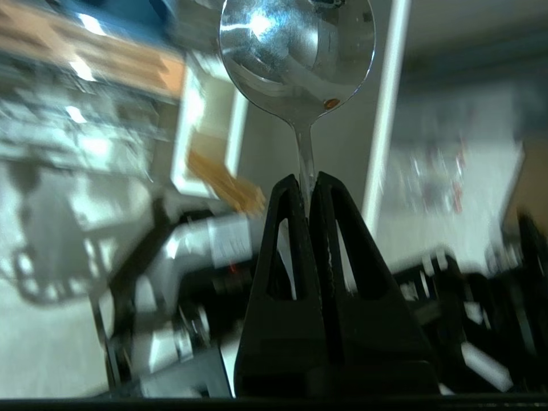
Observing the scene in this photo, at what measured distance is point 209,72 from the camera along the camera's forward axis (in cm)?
47.0

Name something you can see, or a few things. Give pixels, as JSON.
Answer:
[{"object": "spoon", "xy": [298, 53]}]

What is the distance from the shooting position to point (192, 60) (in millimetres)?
458

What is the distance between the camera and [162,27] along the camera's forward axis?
0.44m

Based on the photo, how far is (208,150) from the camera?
48.6cm

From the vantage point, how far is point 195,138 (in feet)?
1.56
